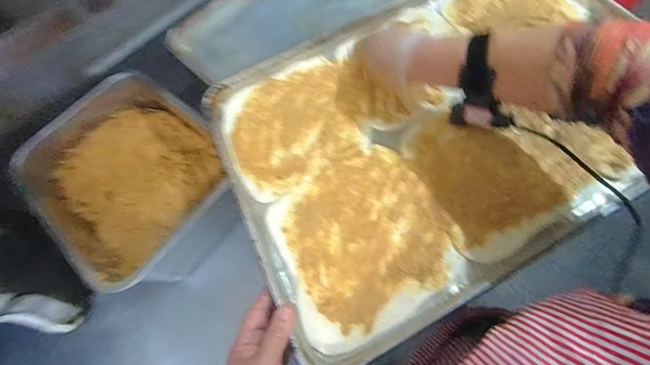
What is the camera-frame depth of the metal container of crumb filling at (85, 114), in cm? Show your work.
Edge pixels: (71, 105), (197, 266)
Physical size across the view ≈ 36.1 cm
Size in pixels = √((197 - 71)² + (266 - 105)²) = 204 px
Focal length ≈ 330 px
Distance = focal length × physical size / size in pixels = 330 × 36.1 / 204 = 58.4 cm
